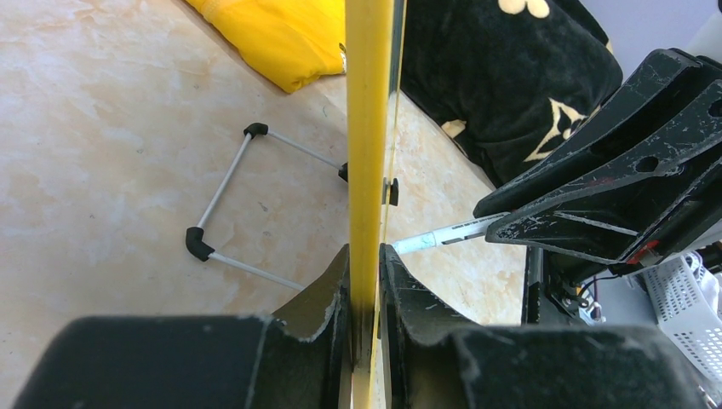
Query: I need to know: is the spot at pixel x=637, y=94 over 30 cm from the camera? Return a boolean.
Result: false
Query: Of the two, the spot at pixel x=181, y=177 and the spot at pixel x=5, y=190, which one is farther back?
Result: the spot at pixel x=181, y=177
Query: The spot at pixel x=148, y=275 vs the spot at pixel x=630, y=319: is the first one nearer the camera? Return a boolean.
Result: true
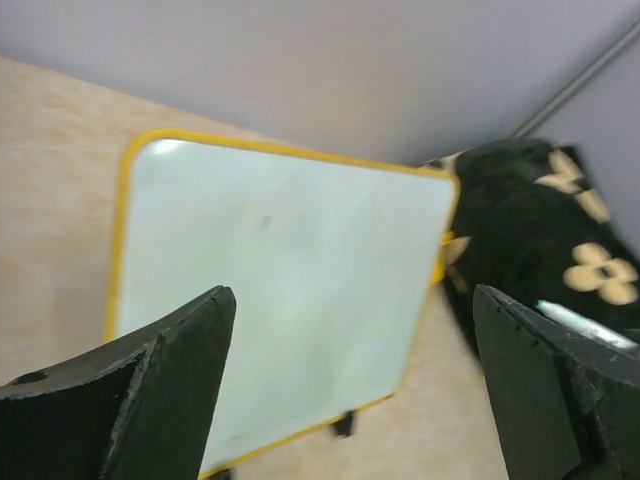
Query: I need to know: is the spot at pixel x=89, y=111 over 26 cm from the camera? Return a boolean.
Result: true
Query: Of the two, the spot at pixel x=619, y=96 and the spot at pixel x=14, y=333, which one is farther back?
Result: the spot at pixel x=619, y=96
Query: The spot at pixel x=11, y=333 vs the spot at pixel x=226, y=148: is the first one nearer the camera? Return a boolean.
Result: false
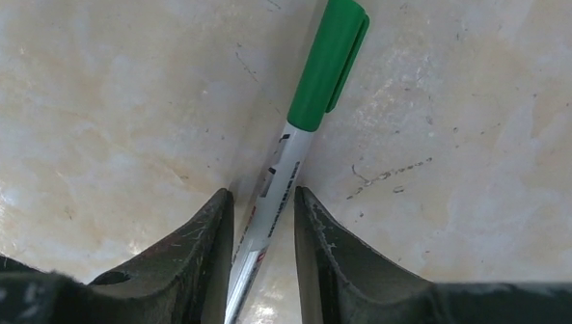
Query: I need to know: is the spot at pixel x=356, y=141 over 6.3 cm from the camera? Return a boolean.
Result: true
Query: Of the two, the spot at pixel x=76, y=37 and the spot at pixel x=55, y=240, which one is farther back?
Result: the spot at pixel x=55, y=240
